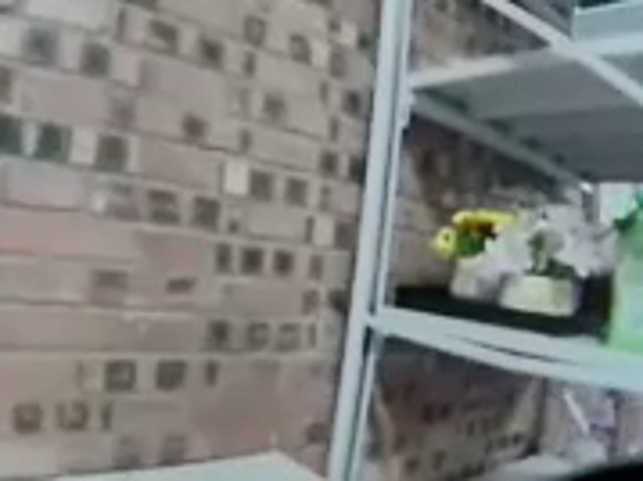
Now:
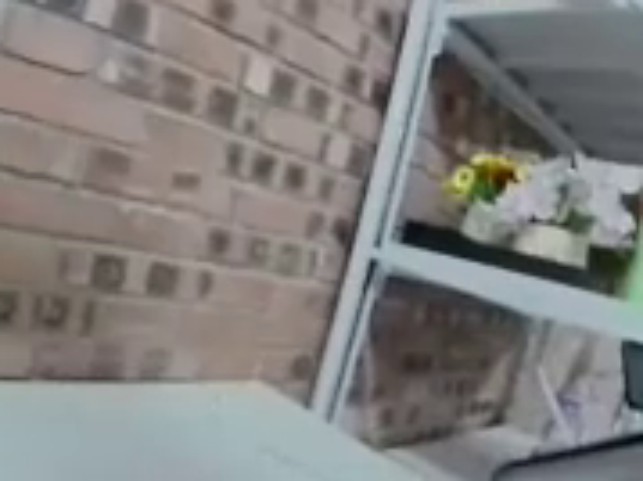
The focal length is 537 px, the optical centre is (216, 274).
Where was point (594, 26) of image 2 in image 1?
[550, 78]
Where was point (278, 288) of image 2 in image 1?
[283, 364]
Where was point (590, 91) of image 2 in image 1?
[568, 127]
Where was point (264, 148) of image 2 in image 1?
[250, 243]
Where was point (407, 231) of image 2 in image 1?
[399, 295]
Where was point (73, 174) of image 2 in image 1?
[78, 295]
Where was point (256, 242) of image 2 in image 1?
[255, 327]
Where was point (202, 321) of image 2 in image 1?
[214, 404]
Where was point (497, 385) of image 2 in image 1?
[525, 416]
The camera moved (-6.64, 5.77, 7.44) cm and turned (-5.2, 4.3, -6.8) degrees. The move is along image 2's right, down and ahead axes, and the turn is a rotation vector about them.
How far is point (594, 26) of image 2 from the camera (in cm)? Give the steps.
In image 1: (550, 78)
Lens distortion: too large to triangulate
Depth by eye ≈ 65.7 cm
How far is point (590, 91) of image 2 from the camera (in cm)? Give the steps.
In image 1: (568, 127)
Lens distortion: too large to triangulate
Depth by eye ≈ 90.1 cm
